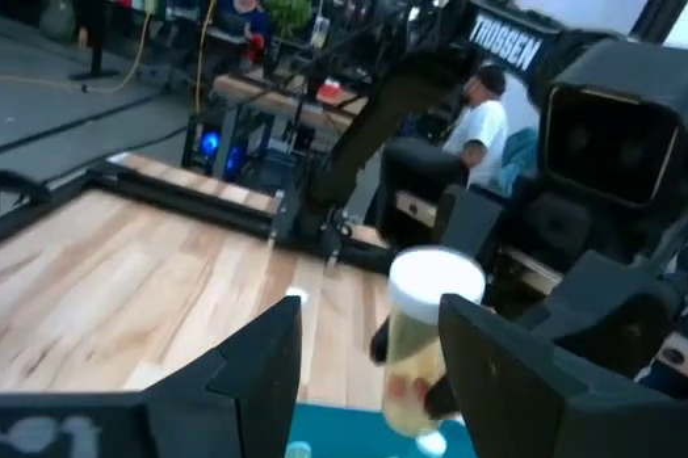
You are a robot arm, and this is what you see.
The teal basket at column 349, row 437 is the target. Does the white cap at column 433, row 270 need to go farther from the camera or closer to it to reach it? Answer with one word.
=> farther
With respect to the white cap at column 433, row 270, does the teal basket at column 349, row 437 appear down or up in the frame?
=> down
Is the white cap at column 433, row 270 to the left of the robot's fingers? Reply YES or NO.
=> NO
